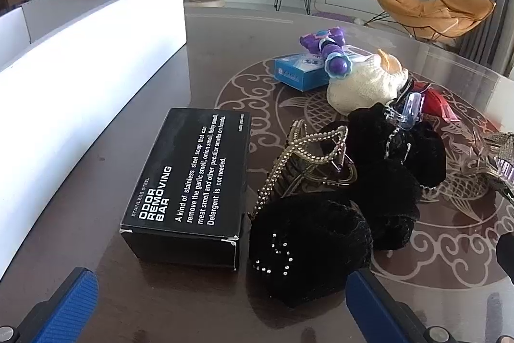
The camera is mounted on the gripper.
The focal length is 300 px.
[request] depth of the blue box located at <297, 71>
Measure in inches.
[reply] It's roughly 10.5 in from the lens.
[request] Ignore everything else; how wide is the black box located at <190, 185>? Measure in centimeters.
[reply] Maybe 5.8 cm.
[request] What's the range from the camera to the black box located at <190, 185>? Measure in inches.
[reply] Looks like 6.1 in.
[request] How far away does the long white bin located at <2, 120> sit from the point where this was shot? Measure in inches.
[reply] That's 5.3 in.
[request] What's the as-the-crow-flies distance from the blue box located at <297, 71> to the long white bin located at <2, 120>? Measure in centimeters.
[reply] Just about 25.1 cm.
